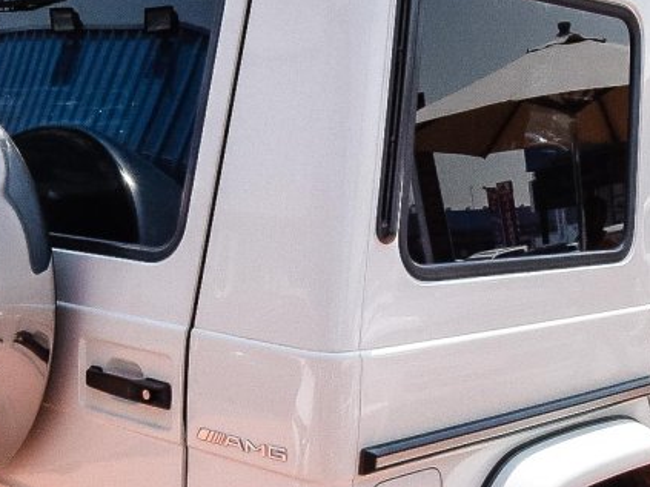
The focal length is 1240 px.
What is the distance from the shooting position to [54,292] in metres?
2.61

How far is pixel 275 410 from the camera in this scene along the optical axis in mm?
2243

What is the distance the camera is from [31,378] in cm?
258

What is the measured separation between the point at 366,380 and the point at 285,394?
150mm

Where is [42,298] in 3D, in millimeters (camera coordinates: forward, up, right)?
(2551, -116, -577)

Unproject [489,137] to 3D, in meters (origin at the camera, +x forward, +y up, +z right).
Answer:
(2.61, 0.22, 0.34)

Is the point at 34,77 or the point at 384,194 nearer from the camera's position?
the point at 384,194

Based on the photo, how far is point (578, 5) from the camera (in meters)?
2.83

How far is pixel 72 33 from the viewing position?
2.94m

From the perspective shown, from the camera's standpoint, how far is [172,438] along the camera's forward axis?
243 cm

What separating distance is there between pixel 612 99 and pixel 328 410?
1.19 metres

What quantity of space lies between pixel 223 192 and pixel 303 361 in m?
0.40

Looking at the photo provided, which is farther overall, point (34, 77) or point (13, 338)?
point (34, 77)

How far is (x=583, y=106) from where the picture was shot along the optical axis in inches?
112

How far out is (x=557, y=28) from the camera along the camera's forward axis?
2775 millimetres

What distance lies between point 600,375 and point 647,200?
462 mm

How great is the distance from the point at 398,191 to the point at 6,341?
844 millimetres

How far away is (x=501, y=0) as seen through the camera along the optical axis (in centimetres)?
263

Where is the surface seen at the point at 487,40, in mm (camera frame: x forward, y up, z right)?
(2599, 415, 338)

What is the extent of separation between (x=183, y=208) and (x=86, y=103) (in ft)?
1.60

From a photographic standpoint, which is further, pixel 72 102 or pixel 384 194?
pixel 72 102
